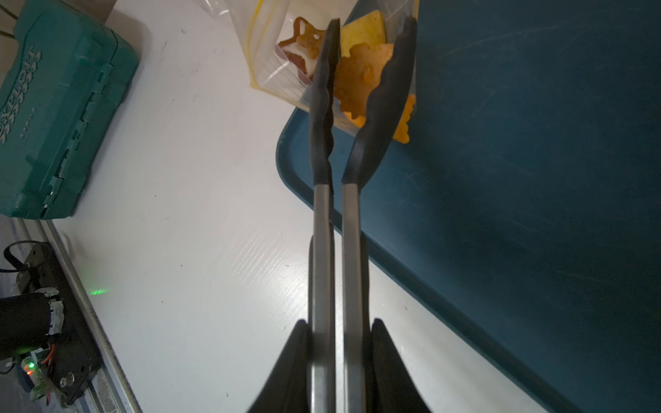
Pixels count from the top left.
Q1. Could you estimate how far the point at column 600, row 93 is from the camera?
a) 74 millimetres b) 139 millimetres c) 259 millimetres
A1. b) 139 millimetres

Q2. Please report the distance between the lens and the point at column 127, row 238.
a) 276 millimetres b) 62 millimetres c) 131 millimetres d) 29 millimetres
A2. a) 276 millimetres

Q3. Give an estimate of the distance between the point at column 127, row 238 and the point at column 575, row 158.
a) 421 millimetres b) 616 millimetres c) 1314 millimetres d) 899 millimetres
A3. a) 421 millimetres

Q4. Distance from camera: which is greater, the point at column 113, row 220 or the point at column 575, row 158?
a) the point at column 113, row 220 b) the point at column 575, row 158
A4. a) the point at column 113, row 220

